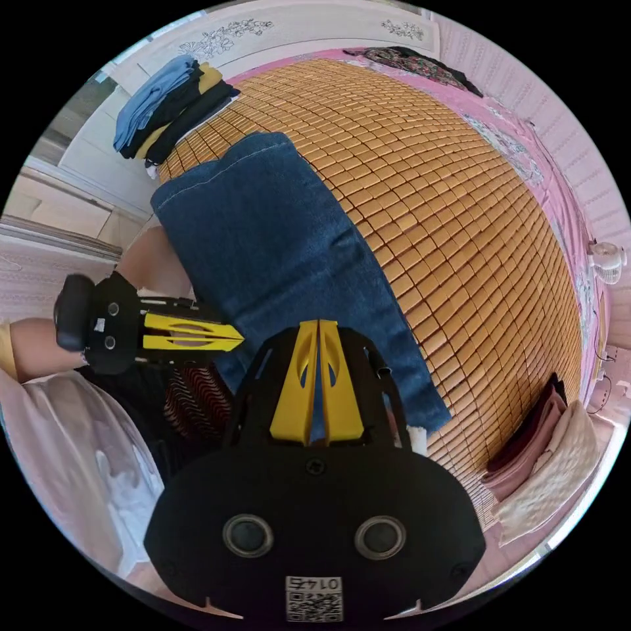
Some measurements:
1. please estimate depth for pixel (277,158)
24.4cm from the camera.
2. Distance between pixel (336,268) and pixel (315,244) please
~4.5cm
3. How far into the scene is pixel (445,210), counting from the camera?
Depth: 24.9cm.
4. what's the real distance pixel (364,327) to pixel (277,158)
Best guess: 32.5cm.
5. how far is pixel (371,179) from pixel (420,369) in real life
roughly 32.6cm
